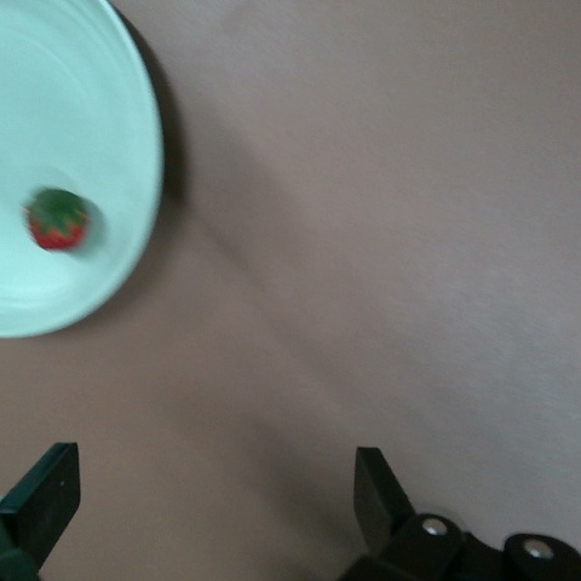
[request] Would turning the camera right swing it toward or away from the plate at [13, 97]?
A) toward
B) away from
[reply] B
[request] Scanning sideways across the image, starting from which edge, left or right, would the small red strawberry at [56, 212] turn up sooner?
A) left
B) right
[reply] A
